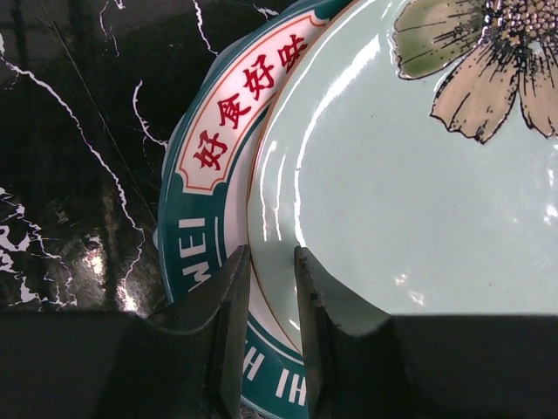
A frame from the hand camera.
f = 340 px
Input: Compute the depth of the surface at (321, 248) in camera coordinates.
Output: 14.8 cm
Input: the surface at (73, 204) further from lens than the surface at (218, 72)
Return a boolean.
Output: true
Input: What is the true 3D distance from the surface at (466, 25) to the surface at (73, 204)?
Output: 17.9 cm
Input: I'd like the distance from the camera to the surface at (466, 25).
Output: 13.0 cm
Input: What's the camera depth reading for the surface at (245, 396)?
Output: 14.7 cm
